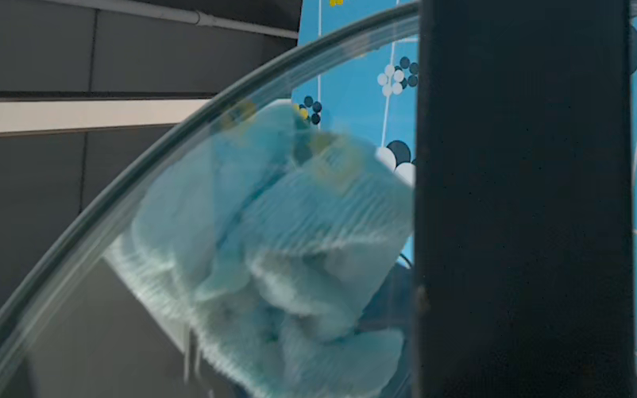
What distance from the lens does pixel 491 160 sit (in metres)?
0.08

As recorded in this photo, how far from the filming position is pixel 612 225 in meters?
0.07

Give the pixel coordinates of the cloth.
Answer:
[274, 249]

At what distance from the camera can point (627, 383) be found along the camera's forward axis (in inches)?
2.84

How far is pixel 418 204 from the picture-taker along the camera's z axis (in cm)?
8.3

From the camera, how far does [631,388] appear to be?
7.2 centimetres
